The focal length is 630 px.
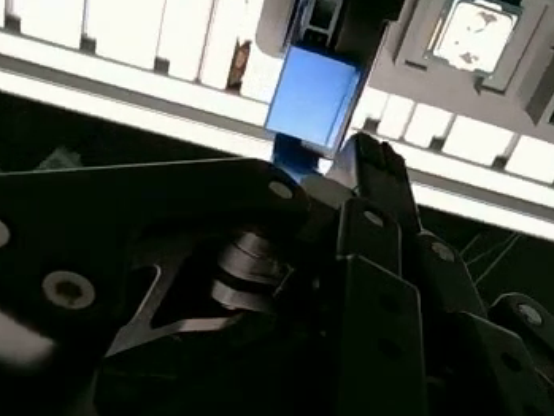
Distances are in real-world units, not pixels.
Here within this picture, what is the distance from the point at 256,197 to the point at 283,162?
82 millimetres

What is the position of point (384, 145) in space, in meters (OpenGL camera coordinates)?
(0.028, 0.016, -0.163)

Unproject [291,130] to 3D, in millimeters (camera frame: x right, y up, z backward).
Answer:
(4, 23, -185)

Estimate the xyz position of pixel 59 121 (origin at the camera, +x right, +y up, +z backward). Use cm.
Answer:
(-43.6, 17.4, -129.6)

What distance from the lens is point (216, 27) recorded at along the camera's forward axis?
333 mm

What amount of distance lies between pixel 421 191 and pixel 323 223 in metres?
0.26

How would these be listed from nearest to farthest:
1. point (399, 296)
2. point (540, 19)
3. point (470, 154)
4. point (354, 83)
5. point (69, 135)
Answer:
point (399, 296) < point (354, 83) < point (540, 19) < point (470, 154) < point (69, 135)

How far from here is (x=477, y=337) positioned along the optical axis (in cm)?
9.6

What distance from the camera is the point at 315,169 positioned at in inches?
7.68

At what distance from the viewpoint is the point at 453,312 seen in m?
0.10

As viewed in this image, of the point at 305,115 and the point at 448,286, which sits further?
the point at 305,115

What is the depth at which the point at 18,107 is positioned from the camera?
4.217 ft

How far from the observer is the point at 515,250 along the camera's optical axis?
4.610ft

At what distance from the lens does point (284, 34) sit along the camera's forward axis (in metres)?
0.32

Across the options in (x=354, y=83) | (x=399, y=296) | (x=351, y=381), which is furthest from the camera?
(x=354, y=83)

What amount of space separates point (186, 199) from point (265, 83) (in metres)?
0.26

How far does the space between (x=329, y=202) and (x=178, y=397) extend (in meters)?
0.07

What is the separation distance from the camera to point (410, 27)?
0.31 metres

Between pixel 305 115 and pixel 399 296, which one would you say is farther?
pixel 305 115

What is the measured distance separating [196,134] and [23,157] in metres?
1.09

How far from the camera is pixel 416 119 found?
35.0 centimetres
